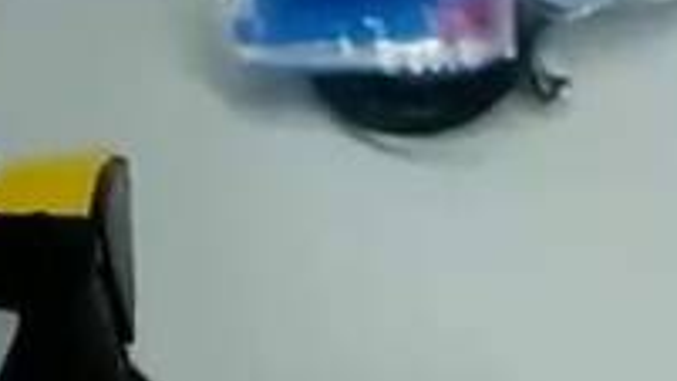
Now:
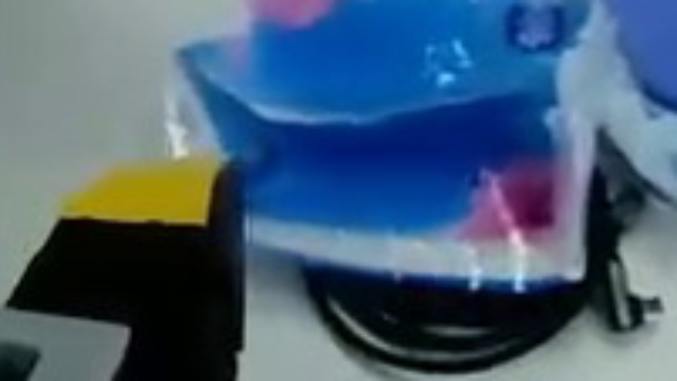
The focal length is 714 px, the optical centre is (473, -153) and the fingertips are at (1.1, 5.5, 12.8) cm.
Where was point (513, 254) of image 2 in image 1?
[463, 45]
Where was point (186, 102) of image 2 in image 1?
out of view
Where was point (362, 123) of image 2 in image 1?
out of view
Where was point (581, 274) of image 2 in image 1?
[512, 56]
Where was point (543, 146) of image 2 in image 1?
out of view
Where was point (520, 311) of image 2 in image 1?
[470, 86]
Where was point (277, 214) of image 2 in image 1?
[294, 36]
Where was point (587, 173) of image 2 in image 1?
out of view
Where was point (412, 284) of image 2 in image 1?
[392, 76]
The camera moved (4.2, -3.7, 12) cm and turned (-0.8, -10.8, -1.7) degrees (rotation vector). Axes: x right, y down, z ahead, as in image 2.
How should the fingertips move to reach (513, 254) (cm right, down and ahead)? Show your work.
Match in image 1: (463, 45)
Lens distortion: too large to triangulate
Estimated depth ≈ 19.0 cm
Right of the camera ≈ 1.2 cm
Down from the camera ≈ 12.3 cm
Offset = (right, down, depth) - fingertips = (1.2, 12.3, 19.0) - (1.1, 5.5, 12.8) = (0.1, 6.8, 6.2) cm
Between the fingers? no
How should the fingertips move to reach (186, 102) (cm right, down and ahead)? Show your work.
Match in image 1: out of view, so can't triangulate
Estimated depth ≈ 21.9 cm
Right of the camera ≈ -9.8 cm
Down from the camera ≈ 8.7 cm
Offset = (right, down, depth) - fingertips = (-9.8, 8.7, 21.9) - (1.1, 5.5, 12.8) = (-10.9, 3.2, 9.1) cm
Between the fingers? no
